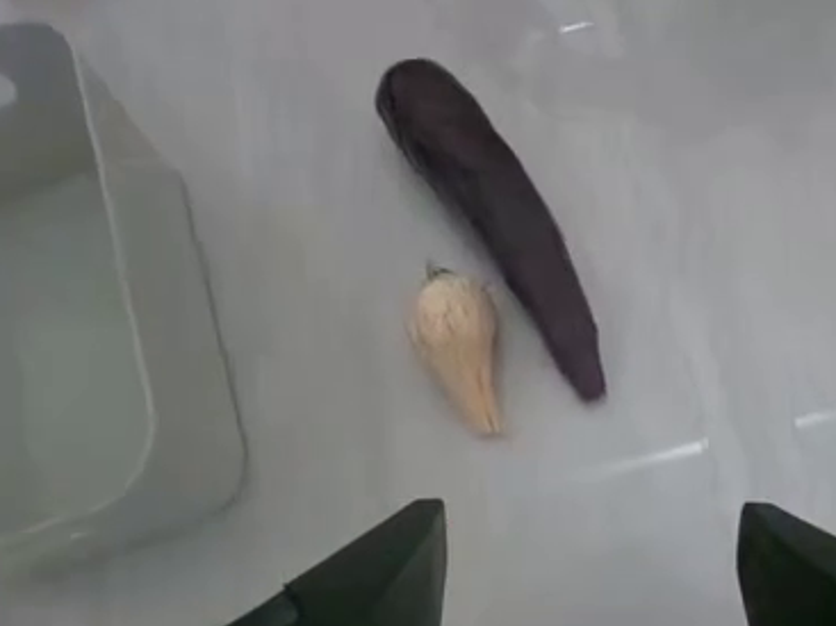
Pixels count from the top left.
the dark purple eggplant at (459, 153) real-world length	144 mm
the dark purple eggplant at (459, 153) width	28 mm
the dark purple eggplant at (459, 153) depth	296 mm
